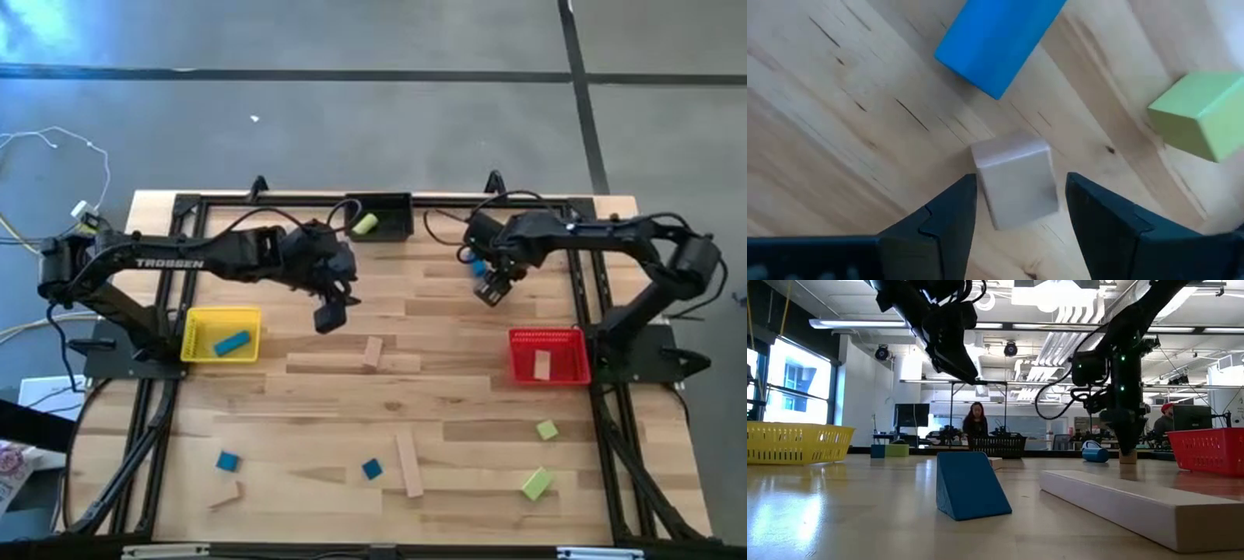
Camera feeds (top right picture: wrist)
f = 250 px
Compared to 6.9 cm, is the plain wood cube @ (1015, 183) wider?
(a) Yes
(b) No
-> b
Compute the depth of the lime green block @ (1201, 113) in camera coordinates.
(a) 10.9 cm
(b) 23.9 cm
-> a
